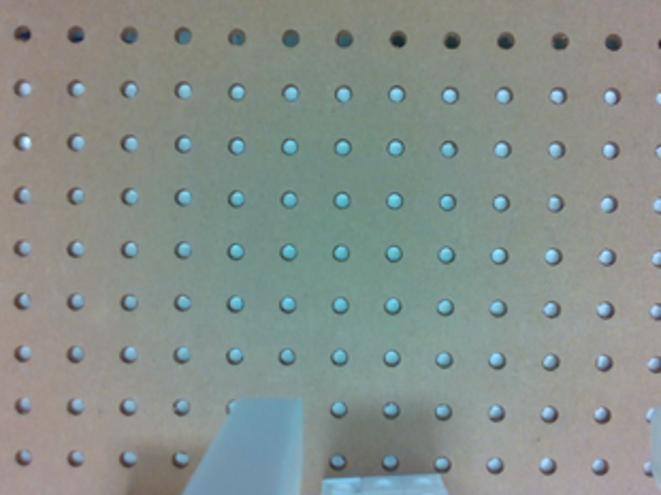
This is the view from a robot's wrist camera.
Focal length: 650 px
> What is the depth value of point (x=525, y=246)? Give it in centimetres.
about 30.7 centimeters
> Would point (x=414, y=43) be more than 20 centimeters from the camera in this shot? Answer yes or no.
yes
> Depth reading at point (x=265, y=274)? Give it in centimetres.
about 31.0 centimeters
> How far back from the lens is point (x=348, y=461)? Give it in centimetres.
about 31.2 centimeters
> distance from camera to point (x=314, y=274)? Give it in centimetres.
about 31.0 centimeters
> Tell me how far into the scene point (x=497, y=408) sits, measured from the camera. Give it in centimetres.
about 31.1 centimeters
